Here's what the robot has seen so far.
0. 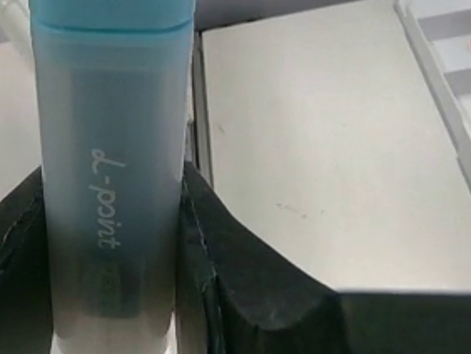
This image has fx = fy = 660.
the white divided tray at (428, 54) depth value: 0.62 meters
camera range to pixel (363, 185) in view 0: 0.57 meters
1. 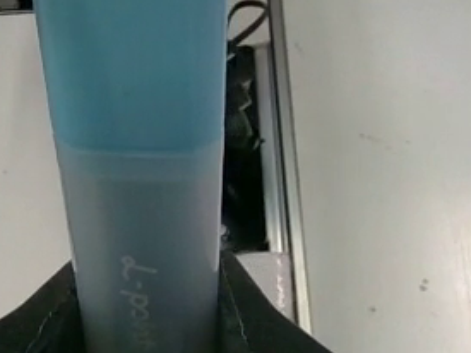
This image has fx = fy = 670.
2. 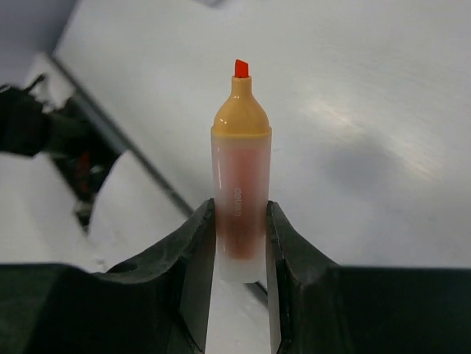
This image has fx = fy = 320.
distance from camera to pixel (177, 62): 0.42 meters
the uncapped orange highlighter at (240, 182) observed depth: 0.13 meters
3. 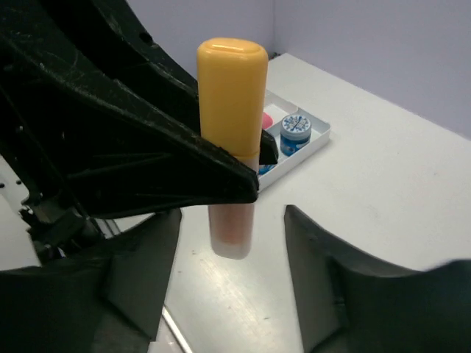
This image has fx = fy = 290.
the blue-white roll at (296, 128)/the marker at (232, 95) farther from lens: the blue-white roll
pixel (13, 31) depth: 0.09 meters
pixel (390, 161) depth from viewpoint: 0.60 meters
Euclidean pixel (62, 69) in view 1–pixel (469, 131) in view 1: 0.49 meters
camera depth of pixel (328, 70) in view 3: 0.84 meters
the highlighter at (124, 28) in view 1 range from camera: 0.08 meters
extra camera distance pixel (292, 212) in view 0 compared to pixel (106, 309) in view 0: 0.45 meters
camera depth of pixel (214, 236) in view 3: 0.16 meters
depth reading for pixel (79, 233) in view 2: 0.49 meters
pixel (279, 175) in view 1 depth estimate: 0.56 meters
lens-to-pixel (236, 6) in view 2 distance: 0.38 meters
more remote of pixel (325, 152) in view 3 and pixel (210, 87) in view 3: pixel (325, 152) in view 3
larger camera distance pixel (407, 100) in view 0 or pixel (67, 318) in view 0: pixel (407, 100) in view 0
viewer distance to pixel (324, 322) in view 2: 0.04 meters
